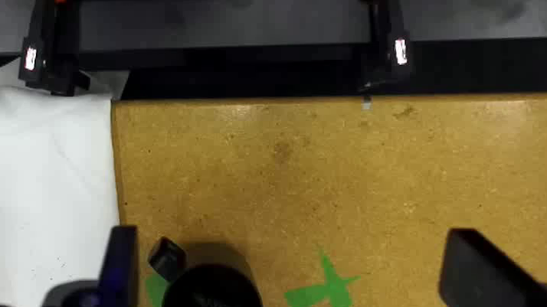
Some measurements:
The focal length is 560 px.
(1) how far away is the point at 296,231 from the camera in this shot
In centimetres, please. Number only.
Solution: 55.5
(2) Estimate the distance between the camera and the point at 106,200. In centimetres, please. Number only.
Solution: 53.2
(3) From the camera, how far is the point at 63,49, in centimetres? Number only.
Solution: 45.5
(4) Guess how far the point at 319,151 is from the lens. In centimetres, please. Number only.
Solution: 55.1
